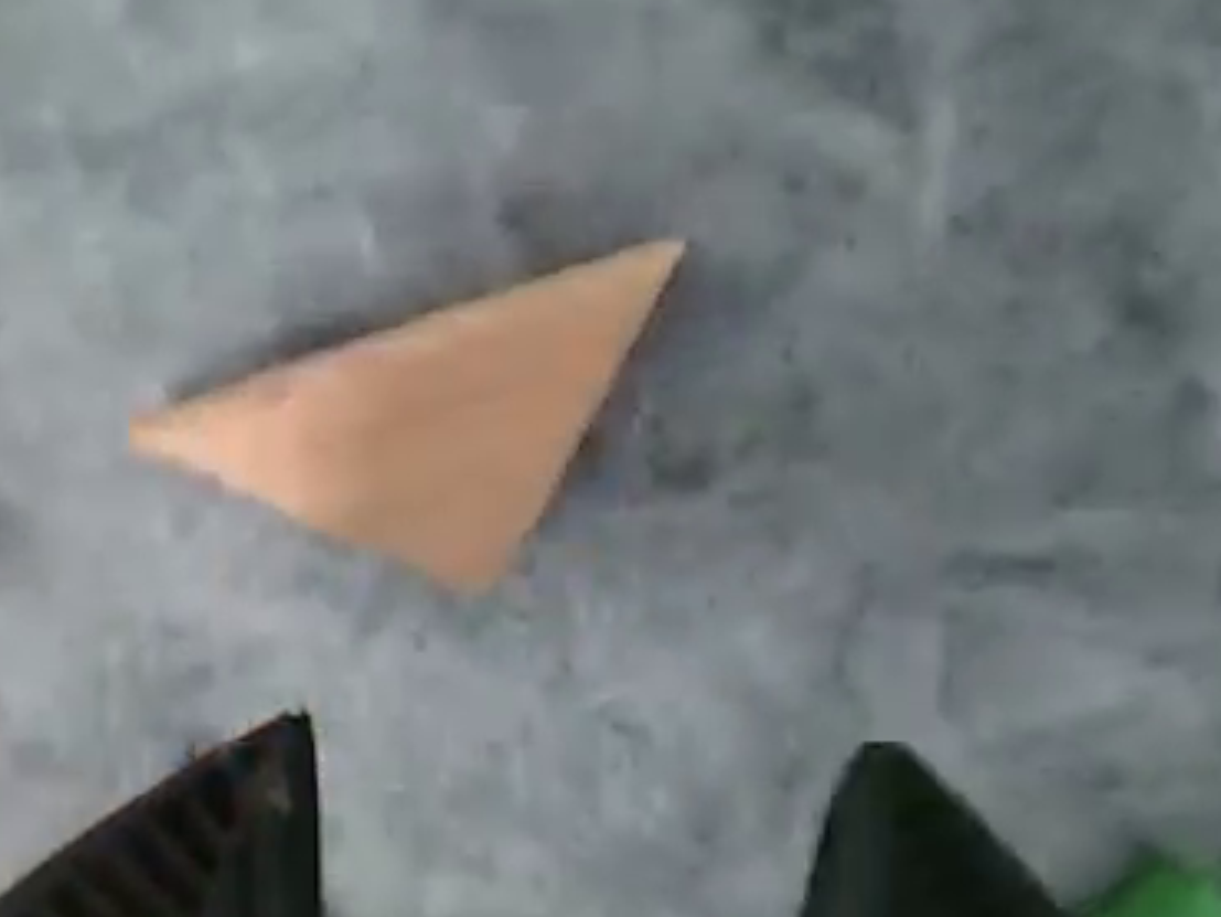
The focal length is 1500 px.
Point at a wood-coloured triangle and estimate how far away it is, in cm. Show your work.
Location: (425, 415)
Endpoints: (401, 325), (487, 582)
Apparent span = sqrt((487 - 401)^2 + (582 - 325)^2) = 271 px
Physical span: about 2.3 cm
Depth = focal length * physical span / apparent span = 1500 * 2.3 / 271 = 12.7 cm
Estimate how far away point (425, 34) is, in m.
0.12
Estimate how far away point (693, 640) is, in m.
0.14
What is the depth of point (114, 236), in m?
0.13
